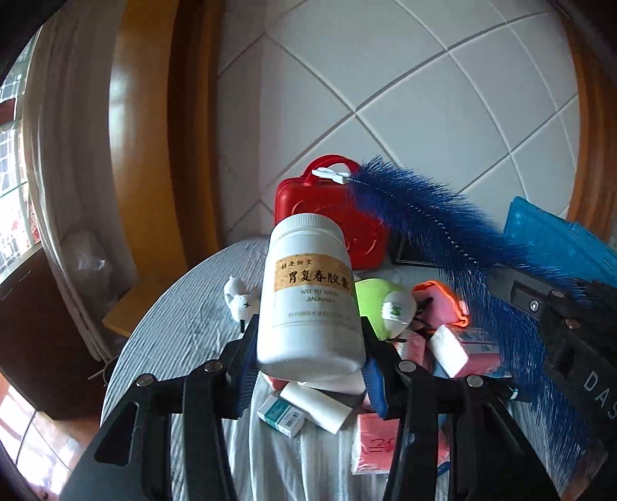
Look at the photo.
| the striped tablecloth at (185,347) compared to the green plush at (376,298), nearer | The green plush |
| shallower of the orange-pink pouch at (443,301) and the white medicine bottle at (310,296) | The white medicine bottle |
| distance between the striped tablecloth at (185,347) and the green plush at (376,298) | 361mm |
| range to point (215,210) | 719mm |
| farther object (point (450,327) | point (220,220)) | Point (220,220) |
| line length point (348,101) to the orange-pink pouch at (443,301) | 605mm |
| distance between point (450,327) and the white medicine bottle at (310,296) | 330mm |
